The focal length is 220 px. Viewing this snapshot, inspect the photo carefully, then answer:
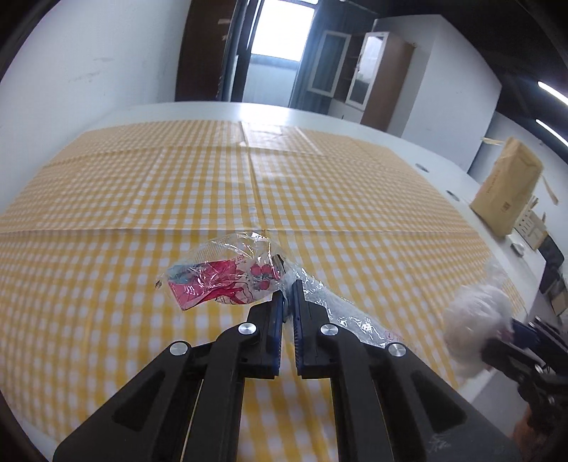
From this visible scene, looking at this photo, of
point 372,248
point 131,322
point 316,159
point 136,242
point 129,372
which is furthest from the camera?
point 316,159

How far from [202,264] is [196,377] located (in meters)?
0.056

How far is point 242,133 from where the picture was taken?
0.524 m

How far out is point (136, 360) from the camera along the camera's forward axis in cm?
12.2

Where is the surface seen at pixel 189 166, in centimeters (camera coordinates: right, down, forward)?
(-17.3, -12.2, 34.8)

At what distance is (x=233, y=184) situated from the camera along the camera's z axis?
331 millimetres

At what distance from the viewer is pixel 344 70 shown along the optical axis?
2.274 metres

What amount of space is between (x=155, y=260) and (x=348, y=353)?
0.208 metres

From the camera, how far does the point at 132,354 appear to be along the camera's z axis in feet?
0.409

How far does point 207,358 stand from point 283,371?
110 mm

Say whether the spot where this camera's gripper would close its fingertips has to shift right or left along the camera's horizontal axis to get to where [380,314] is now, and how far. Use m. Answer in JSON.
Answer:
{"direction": "right", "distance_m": 0.101}

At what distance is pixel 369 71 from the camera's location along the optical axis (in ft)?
6.071

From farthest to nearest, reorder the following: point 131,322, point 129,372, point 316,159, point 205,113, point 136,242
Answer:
point 205,113 > point 316,159 > point 136,242 > point 131,322 > point 129,372

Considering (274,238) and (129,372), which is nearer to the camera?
(129,372)

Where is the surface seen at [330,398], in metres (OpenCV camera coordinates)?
(0.035, 0.132, 0.138)

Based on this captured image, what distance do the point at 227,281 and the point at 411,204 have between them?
475mm

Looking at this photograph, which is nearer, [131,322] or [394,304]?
[131,322]

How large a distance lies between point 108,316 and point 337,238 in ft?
0.930

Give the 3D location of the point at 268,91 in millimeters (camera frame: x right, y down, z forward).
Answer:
(-289, -2295, 2927)

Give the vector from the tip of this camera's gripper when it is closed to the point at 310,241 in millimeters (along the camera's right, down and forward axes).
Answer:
(29, -28, 142)

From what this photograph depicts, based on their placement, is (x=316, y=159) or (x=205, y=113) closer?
(x=316, y=159)

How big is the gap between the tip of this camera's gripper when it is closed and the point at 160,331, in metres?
0.117

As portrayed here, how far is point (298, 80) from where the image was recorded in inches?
104.00

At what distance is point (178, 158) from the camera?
36.3 cm

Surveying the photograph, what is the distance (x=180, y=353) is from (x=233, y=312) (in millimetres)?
123

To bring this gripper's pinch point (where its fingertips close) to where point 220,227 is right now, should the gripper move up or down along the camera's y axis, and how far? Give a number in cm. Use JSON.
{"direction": "up", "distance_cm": 4.4}

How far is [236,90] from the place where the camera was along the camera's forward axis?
2667 mm
